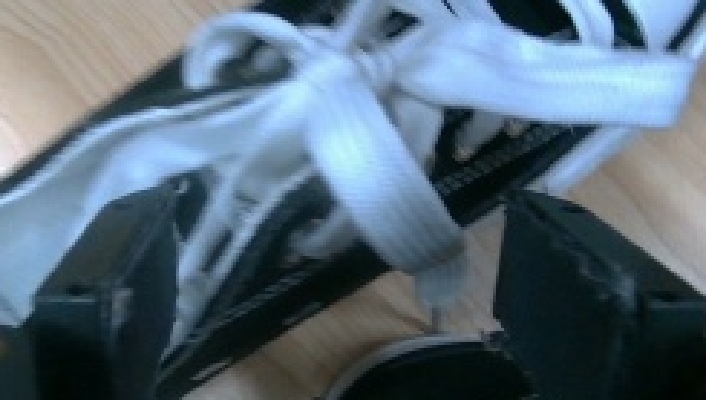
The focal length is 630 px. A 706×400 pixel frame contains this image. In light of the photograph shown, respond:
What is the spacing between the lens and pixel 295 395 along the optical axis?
0.549 ft

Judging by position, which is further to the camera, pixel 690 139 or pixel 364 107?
pixel 690 139

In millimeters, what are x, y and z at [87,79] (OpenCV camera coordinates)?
(-81, -37, 184)

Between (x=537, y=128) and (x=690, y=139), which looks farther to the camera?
(x=690, y=139)

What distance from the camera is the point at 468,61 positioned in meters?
0.111

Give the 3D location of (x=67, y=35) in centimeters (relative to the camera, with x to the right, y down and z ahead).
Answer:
(-8.9, -5.2, 18.7)

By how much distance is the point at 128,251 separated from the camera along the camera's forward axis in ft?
0.244

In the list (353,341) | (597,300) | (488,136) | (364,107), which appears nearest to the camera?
(597,300)

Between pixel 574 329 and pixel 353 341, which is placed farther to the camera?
pixel 353 341

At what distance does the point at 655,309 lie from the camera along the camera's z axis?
7.1cm

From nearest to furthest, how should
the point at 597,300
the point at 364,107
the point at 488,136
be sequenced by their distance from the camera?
the point at 597,300, the point at 364,107, the point at 488,136

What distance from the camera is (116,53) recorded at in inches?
7.37

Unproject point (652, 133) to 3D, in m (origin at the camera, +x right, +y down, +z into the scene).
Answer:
(0.089, -0.020, 0.199)

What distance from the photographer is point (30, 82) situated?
7.17 inches

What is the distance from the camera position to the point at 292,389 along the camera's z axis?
16.8 centimetres

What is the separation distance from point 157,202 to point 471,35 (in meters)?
0.063

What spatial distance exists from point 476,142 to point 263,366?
0.083 metres

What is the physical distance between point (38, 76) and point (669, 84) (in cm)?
16.6

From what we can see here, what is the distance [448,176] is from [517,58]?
32mm

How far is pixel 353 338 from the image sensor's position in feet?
0.567

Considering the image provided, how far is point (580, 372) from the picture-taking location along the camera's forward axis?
3.21 inches

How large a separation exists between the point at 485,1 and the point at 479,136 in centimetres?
3.6
